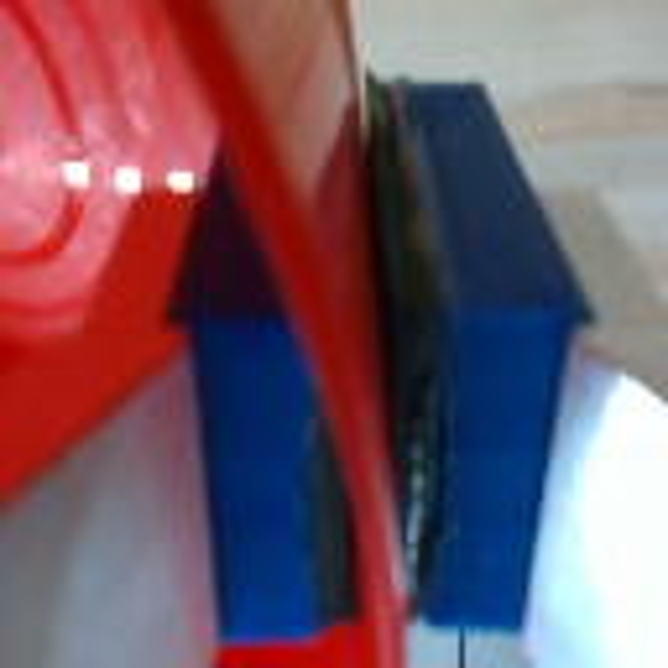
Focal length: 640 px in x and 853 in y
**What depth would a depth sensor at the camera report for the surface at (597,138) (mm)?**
Seen from the camera, the surface at (597,138) lies at a depth of 307 mm.

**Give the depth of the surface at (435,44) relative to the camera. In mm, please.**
The surface at (435,44) appears at a camera distance of 289 mm.

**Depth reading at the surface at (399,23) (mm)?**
The camera is separated from the surface at (399,23) by 287 mm.

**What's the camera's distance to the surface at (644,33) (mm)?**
From the lens, the surface at (644,33) is about 284 mm away.

